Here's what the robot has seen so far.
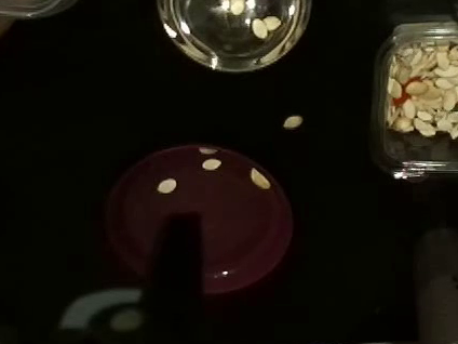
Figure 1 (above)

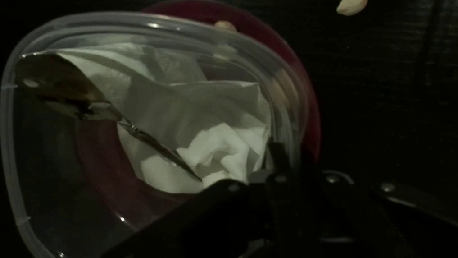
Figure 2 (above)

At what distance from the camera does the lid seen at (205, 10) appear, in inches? 8.8 in
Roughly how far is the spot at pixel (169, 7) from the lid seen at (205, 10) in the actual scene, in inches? 1.0 in
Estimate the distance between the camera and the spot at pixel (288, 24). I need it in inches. 9.3 in
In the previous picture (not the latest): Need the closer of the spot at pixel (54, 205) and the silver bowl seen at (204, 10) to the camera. The silver bowl seen at (204, 10)
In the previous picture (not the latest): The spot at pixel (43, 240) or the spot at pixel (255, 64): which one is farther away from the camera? The spot at pixel (43, 240)
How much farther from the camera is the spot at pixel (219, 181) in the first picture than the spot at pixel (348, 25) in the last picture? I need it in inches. 22.5 in
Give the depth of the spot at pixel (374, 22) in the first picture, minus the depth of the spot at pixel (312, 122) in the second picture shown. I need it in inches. 18.3 in
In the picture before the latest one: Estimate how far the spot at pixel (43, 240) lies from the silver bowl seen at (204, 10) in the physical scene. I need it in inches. 13.5 in
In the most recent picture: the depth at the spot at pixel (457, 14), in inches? 8.3 in
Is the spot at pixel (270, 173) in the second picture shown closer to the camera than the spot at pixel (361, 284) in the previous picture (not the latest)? Yes
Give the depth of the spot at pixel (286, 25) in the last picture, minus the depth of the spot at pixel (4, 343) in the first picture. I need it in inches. 4.9 in
